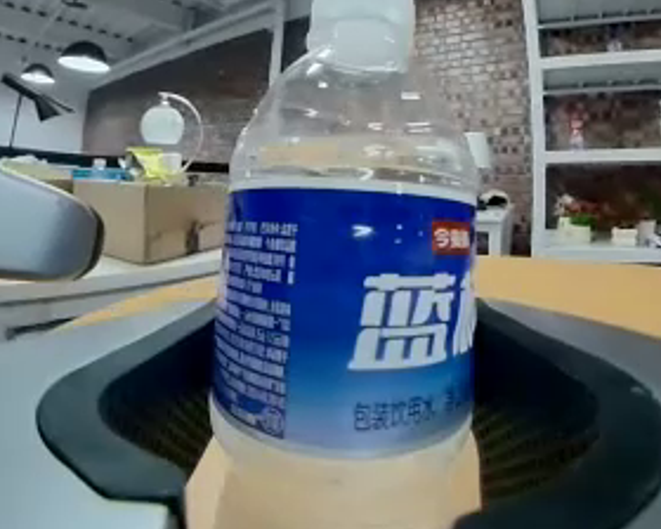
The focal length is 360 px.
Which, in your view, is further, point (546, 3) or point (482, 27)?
point (482, 27)

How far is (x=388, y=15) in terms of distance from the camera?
0.07 m

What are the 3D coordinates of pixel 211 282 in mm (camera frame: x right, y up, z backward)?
(-199, -36, -605)

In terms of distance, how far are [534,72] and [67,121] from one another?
20.064ft

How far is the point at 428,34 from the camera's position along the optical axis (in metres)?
2.02

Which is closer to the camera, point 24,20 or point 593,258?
point 593,258

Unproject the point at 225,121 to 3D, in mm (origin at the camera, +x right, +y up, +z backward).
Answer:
(-1095, 1391, -3324)

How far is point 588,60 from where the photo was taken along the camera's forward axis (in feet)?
3.62

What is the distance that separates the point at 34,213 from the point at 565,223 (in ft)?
6.21

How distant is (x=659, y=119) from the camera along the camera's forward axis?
139.7 centimetres

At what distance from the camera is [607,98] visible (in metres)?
1.52

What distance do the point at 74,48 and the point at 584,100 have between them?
13.395 feet

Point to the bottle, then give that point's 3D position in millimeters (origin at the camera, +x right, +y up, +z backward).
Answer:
(343, 338), at (2, -13, -62)

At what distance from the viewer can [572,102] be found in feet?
5.38

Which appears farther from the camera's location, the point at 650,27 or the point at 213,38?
the point at 213,38

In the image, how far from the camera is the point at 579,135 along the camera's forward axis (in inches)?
54.72

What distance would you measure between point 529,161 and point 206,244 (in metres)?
1.93

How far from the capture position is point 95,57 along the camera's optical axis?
8.395ft
